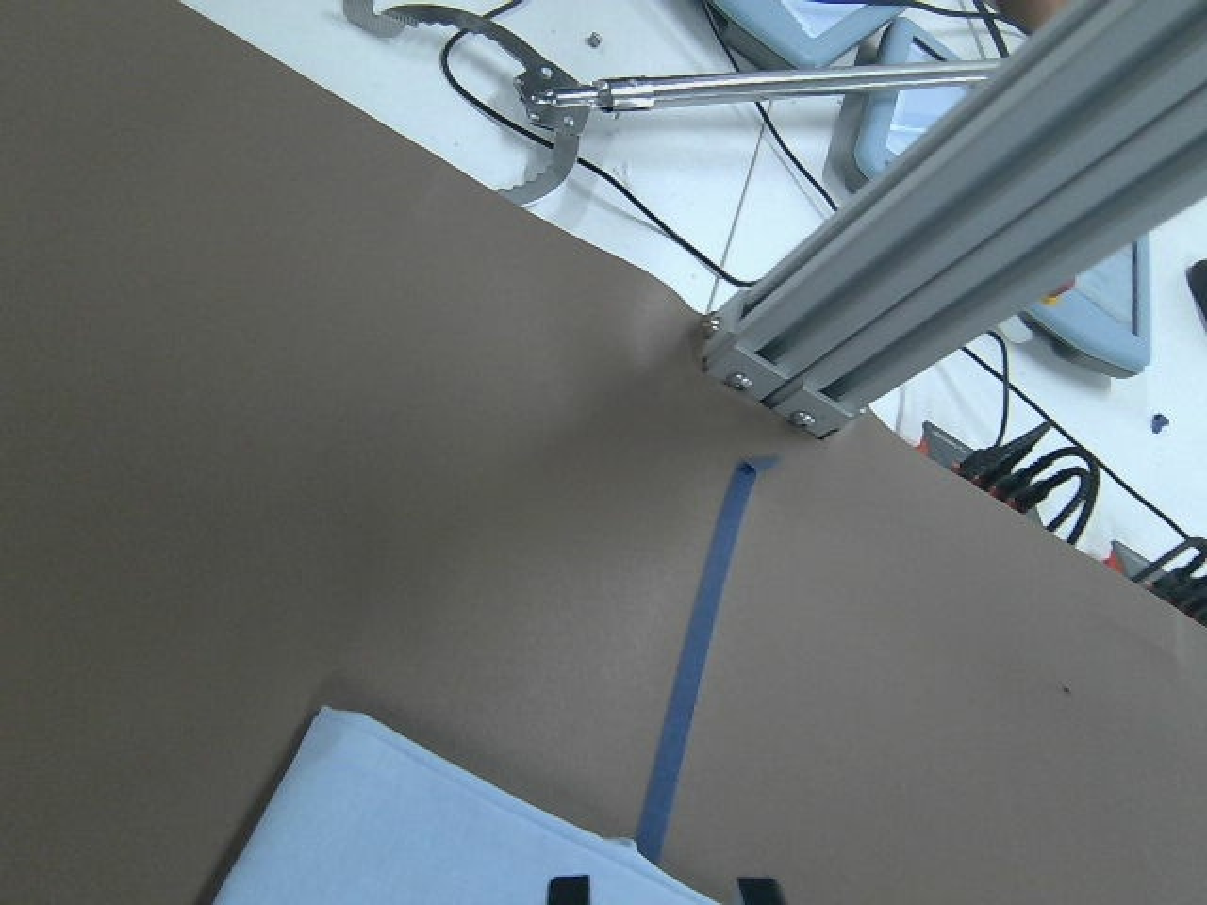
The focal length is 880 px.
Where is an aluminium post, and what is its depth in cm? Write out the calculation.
Pixel: (943, 227)
Edges: (925, 136), (1031, 303)
Span in pixels = sqrt((1031 - 925)^2 + (303 - 136)^2) = 198 px
Actual span: about 6.5 cm
Distance from the camera = focal length * actual span / span in pixels = 880 * 6.5 / 198 = 28.9 cm
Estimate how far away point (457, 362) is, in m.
0.310
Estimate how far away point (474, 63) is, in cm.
52.2
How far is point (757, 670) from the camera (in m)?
0.318
